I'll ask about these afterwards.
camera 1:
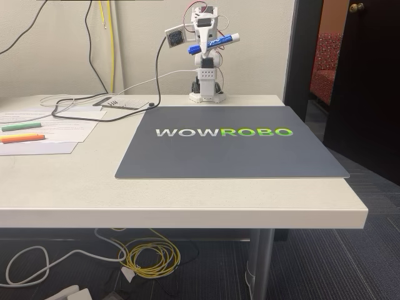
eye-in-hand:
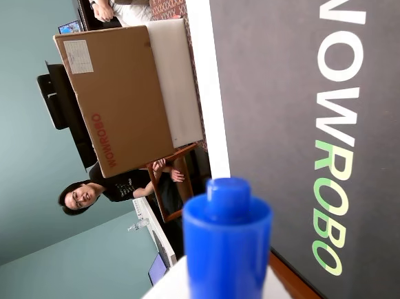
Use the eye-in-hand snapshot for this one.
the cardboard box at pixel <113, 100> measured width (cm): 22.0
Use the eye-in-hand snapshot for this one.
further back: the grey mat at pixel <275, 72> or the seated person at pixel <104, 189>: seated person
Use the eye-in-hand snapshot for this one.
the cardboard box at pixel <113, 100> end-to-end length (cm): 39.1
